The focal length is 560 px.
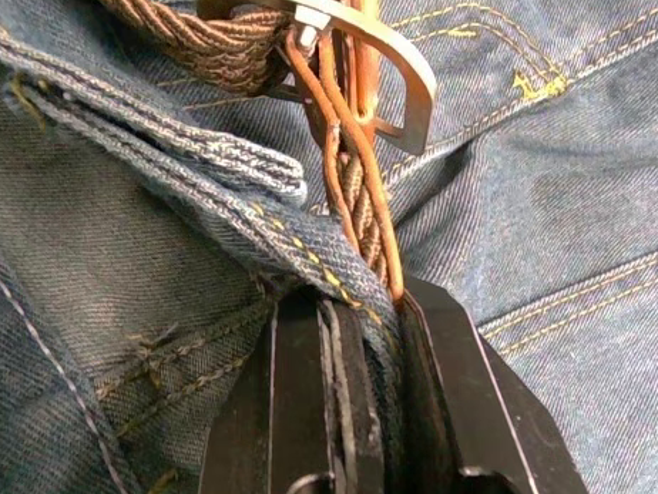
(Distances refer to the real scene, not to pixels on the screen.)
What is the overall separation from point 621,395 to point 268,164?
115 mm

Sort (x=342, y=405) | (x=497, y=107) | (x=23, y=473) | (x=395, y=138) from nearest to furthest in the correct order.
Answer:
(x=342, y=405) → (x=23, y=473) → (x=395, y=138) → (x=497, y=107)

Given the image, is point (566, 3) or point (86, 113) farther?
point (566, 3)

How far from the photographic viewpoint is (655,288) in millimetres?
150

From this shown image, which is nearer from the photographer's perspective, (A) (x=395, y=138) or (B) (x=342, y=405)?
(B) (x=342, y=405)

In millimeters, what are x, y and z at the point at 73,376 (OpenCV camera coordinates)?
(-43, 22, 93)

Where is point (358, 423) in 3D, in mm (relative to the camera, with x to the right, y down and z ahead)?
(3, 20, 64)

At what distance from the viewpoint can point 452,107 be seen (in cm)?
14.1

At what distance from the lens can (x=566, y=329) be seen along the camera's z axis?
142 mm

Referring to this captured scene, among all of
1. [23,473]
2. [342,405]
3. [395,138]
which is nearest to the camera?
[342,405]

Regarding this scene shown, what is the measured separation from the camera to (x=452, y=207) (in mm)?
130

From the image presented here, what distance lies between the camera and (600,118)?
154 mm

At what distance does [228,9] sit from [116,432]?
0.072 meters

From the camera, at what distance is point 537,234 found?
0.144m

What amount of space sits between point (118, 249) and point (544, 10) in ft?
0.441

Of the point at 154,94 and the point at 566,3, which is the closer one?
the point at 154,94

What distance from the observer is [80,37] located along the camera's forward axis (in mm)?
95

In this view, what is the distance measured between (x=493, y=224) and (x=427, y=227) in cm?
1.9

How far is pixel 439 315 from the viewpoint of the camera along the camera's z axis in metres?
0.075

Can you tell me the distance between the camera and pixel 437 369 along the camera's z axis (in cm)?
6.8

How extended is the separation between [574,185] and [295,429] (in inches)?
4.60

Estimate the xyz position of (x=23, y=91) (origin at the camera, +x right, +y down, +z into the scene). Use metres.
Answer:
(-0.044, -0.022, 0.079)

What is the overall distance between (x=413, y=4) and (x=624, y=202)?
0.077 m
